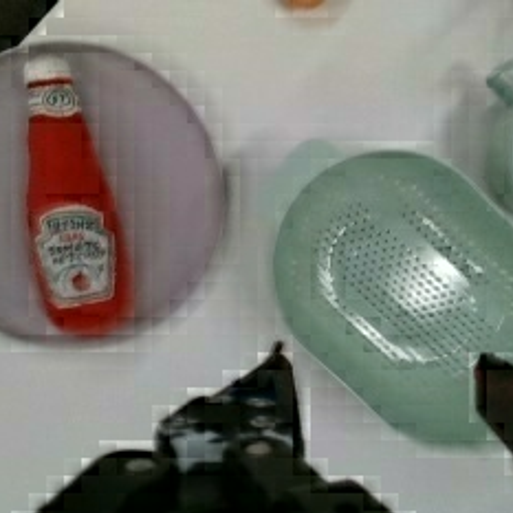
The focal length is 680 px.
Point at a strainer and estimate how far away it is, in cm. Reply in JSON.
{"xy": [426, 291], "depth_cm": 54.5}
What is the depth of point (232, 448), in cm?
11.0
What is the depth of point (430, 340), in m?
0.544
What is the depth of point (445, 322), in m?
0.544
